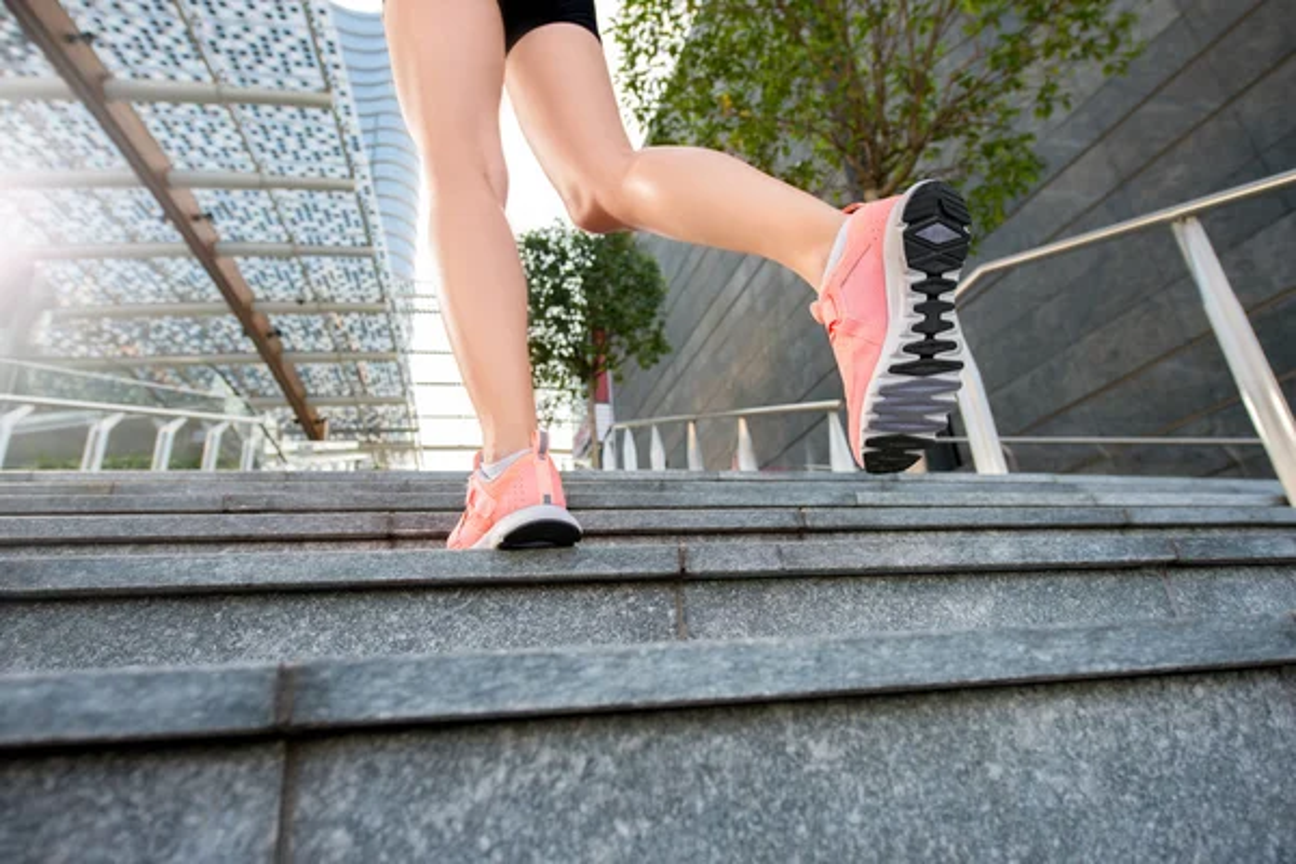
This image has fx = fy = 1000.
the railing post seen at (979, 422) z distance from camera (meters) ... 3.48
